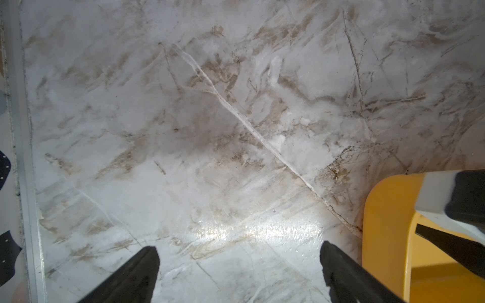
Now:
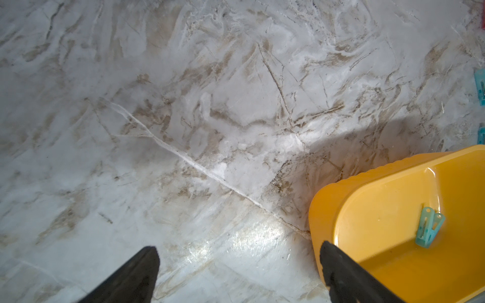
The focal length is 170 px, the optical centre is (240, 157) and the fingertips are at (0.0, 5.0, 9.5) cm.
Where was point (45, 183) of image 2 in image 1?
[111, 121]
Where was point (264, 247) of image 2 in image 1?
[308, 232]
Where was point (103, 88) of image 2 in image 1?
[178, 35]
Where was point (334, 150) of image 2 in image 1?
[403, 145]
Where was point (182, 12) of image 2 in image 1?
out of view
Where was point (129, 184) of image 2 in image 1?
[187, 138]
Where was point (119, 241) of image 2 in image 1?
[168, 193]
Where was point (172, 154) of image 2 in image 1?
[232, 116]
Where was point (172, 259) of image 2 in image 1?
[215, 222]
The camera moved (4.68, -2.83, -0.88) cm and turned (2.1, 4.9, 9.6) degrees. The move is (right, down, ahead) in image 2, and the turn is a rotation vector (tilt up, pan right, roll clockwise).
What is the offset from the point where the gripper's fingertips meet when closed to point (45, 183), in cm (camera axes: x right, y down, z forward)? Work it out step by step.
Match in image 1: (111, 121)
Lens distortion: small
Without the rotation = (111, 121) rotated by (-2.1, -4.9, -9.6) degrees = (83, 150)
Parallax in x = 83 - 45 = 38 px
Pixels from centre = 83 - 240 = -157 px
Depth = (focal length * move right - pixels from centre * move ahead) / parallax = (170 * 4.68 - (-157) * (-0.88)) / 38 = (795.6 - 138.16) / 38 = 657.44 / 38 = 17.3 cm
Right of the camera ≈ -19.9 cm
Down from the camera ≈ 2.4 cm
From the fingertips = (right, down, depth) - fingertips = (-19.9, 2.4, 17.3) - (0.0, 5.0, 9.5) = (-19.9, -2.6, 7.8) cm
Between the fingers? no
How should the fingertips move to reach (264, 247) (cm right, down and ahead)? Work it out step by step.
Match in image 1: (308, 232)
Lens distortion: small
Without the rotation = (308, 232) rotated by (-2.1, -4.9, -9.6) degrees = (304, 226)
Parallax in x = 304 - 264 = 40 px
Pixels from centre = 304 - 240 = 64 px
Depth = (focal length * move right - pixels from centre * move ahead) / parallax = (170 * 4.68 - 64 * (-0.88)) / 40 = (795.6 - (-56.32)) / 40 = 851.92 / 40 = 21.3 cm
Right of the camera ≈ 3.1 cm
Down from the camera ≈ 10.5 cm
From the fingertips = (right, down, depth) - fingertips = (3.1, 10.5, 21.3) - (0.0, 5.0, 9.5) = (3.1, 5.5, 11.8) cm
Between the fingers? no
